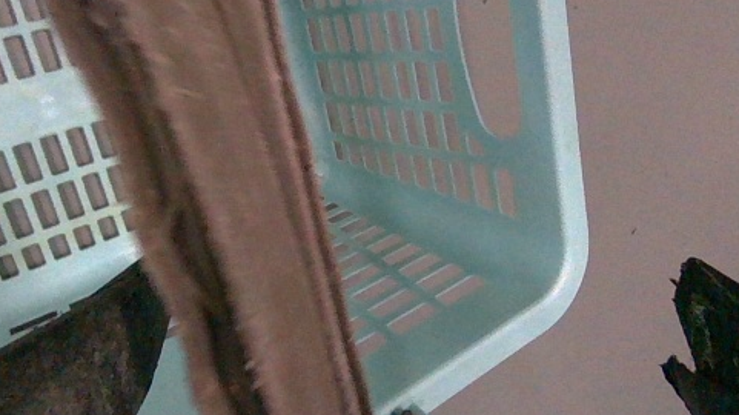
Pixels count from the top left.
In the gripper's camera frame, the direction toward the handle at column 177, row 77 is up.
Relative to the gripper, the handle at column 177, row 77 is on the left.
